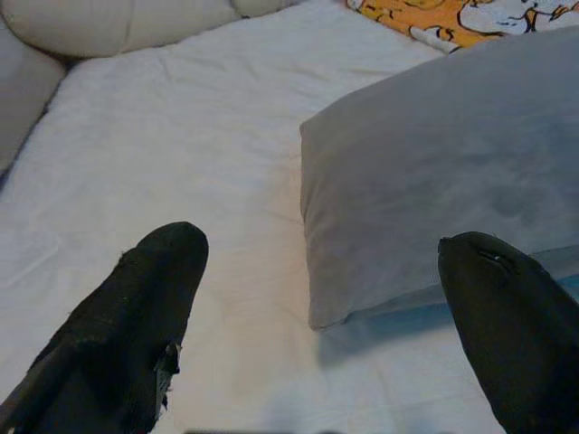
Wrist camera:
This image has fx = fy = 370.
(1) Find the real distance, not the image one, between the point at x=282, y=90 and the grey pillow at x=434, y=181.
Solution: approximately 44.8 cm
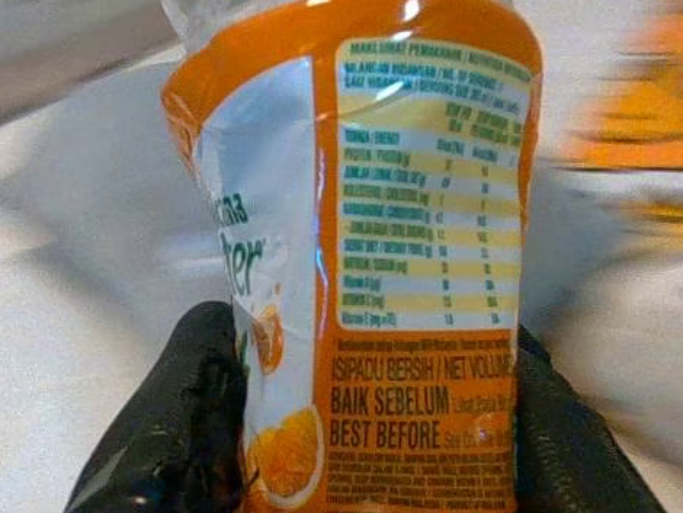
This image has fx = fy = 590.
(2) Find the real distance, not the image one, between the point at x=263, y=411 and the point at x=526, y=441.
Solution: approximately 2.9 cm
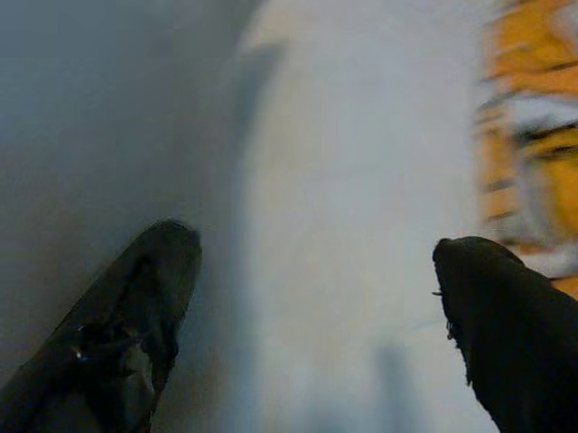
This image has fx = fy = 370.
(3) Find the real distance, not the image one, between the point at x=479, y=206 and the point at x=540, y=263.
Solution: approximately 5.6 cm
